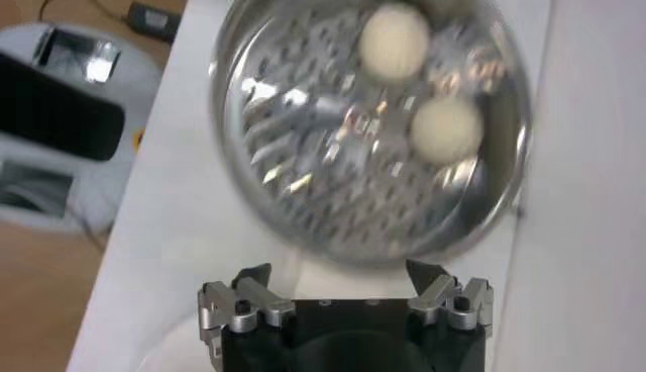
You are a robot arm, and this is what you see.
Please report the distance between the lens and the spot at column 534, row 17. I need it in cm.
56.8 cm
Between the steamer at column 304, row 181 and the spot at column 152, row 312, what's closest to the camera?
the steamer at column 304, row 181
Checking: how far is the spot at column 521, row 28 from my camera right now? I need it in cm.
56.1 cm
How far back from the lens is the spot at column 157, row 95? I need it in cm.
46.7 cm
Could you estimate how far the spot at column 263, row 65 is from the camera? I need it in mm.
341 mm
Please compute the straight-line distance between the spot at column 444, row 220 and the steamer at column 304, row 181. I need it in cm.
14.9 cm
